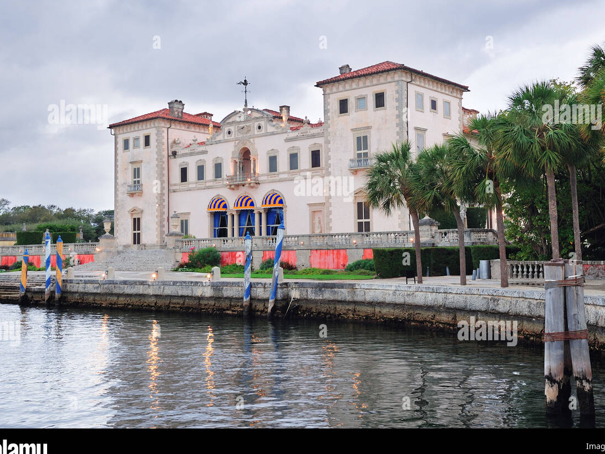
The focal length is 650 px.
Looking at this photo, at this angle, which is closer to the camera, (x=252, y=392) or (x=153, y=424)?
(x=153, y=424)

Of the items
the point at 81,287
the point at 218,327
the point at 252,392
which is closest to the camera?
the point at 252,392

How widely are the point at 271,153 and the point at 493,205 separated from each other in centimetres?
2849

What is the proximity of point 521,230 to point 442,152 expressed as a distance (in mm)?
4643

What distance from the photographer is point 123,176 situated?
5731 centimetres

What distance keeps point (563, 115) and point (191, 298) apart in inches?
663

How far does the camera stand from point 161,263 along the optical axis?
4185 centimetres

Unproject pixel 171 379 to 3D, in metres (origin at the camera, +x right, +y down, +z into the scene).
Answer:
(-2.89, 3.37, 14.51)

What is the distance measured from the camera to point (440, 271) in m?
29.8

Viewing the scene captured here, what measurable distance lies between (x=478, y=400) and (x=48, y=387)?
29.5 feet

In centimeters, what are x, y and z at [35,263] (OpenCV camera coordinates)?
(-2074, 286, 5128)

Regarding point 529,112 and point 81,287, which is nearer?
point 529,112

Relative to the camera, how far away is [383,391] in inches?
509

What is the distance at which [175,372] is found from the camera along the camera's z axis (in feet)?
50.2

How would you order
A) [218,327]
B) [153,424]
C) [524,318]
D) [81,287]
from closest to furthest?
[153,424], [524,318], [218,327], [81,287]

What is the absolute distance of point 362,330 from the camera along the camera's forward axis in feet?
69.5

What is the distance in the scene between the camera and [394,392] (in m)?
12.8

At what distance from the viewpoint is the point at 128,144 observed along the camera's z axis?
57050mm

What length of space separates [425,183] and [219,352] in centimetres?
985

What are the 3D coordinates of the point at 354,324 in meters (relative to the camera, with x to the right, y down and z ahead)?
(1.79, 3.39, 22.50)

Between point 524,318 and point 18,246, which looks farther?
point 18,246

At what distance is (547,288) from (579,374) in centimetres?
142

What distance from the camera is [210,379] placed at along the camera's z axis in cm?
1442
